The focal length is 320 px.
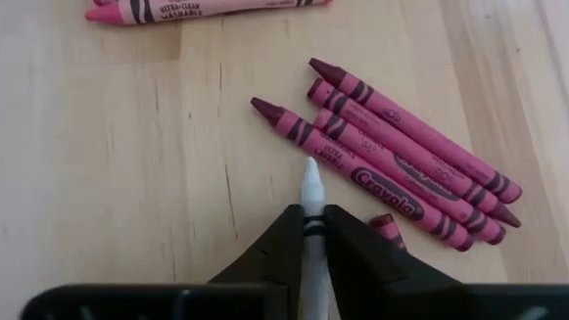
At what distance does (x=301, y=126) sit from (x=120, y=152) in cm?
6.0

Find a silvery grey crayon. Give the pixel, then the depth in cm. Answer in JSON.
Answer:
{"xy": [312, 196], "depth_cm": 10.3}

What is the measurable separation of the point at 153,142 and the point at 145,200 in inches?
0.76

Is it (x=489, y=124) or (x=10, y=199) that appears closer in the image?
(x=10, y=199)

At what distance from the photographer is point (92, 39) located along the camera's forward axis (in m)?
0.110

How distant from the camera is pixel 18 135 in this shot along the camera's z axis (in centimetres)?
10.1

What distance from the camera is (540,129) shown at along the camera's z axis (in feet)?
0.413

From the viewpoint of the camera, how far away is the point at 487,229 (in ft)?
0.355

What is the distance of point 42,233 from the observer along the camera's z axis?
97 mm

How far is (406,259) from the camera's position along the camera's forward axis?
0.221 feet

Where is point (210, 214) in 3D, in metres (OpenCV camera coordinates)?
(-0.024, 0.018, 0.104)

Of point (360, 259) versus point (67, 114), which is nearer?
point (360, 259)

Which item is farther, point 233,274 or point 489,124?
point 489,124

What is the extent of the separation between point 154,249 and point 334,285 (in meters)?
0.057

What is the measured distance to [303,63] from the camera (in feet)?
0.387

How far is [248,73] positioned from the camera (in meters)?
0.115

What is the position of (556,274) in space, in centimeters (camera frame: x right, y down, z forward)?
(10.1, 4.3, 11.6)

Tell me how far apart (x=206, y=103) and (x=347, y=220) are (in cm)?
6.2
